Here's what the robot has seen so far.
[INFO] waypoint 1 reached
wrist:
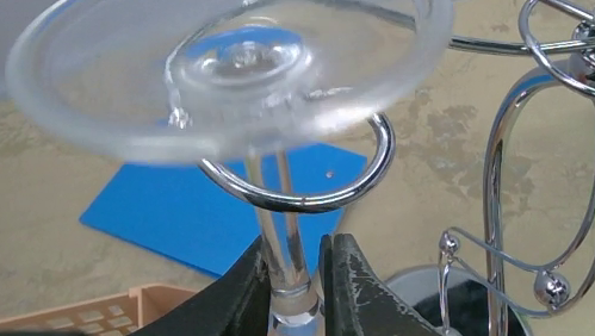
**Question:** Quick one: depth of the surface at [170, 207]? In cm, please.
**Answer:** 48.6

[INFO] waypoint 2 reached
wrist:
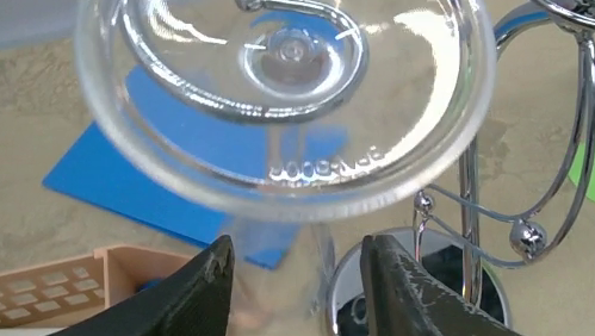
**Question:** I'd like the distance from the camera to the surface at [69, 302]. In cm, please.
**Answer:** 38.0

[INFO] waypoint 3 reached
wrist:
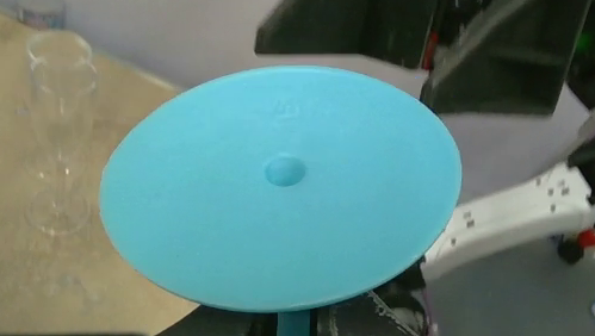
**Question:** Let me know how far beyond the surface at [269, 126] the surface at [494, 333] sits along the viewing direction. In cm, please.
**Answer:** 58.8

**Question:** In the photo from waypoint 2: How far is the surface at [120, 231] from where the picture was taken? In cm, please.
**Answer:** 44.5

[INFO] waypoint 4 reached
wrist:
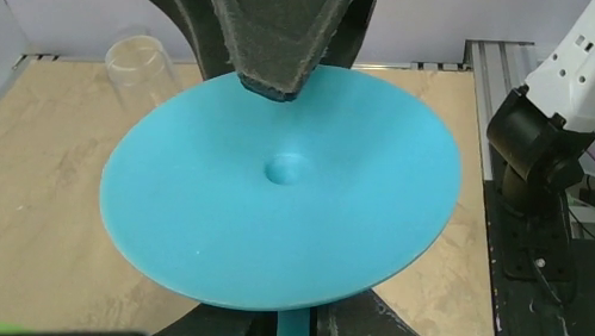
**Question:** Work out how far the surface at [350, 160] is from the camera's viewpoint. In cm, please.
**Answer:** 10.5

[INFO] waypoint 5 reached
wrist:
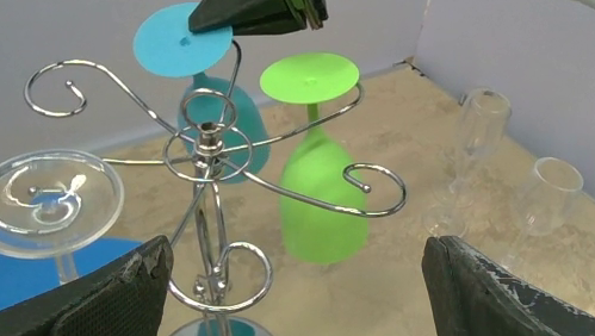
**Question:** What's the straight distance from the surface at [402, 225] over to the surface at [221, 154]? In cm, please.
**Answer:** 46.7

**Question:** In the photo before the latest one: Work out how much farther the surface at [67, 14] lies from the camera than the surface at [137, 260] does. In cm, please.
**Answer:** 76.7

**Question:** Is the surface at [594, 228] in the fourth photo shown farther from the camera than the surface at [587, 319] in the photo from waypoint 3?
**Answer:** nope

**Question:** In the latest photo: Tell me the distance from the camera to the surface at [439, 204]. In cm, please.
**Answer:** 78.2

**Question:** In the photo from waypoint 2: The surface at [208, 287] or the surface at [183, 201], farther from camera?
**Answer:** surface at [183, 201]

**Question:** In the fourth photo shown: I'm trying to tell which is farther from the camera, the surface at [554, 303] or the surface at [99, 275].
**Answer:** surface at [99, 275]

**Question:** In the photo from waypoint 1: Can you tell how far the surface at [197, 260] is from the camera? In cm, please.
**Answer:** 44.8

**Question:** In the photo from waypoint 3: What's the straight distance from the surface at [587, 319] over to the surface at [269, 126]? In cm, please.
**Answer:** 85.1

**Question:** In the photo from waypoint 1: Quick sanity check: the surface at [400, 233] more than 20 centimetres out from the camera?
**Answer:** yep

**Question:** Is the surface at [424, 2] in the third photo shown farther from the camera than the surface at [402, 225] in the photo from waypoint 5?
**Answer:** nope

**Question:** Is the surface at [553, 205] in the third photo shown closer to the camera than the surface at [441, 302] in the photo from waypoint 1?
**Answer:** nope

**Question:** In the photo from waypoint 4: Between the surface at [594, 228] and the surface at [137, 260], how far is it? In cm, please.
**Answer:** 55.5

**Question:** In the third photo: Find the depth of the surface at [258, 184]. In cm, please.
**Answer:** 10.1

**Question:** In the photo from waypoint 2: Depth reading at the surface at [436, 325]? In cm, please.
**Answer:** 8.3

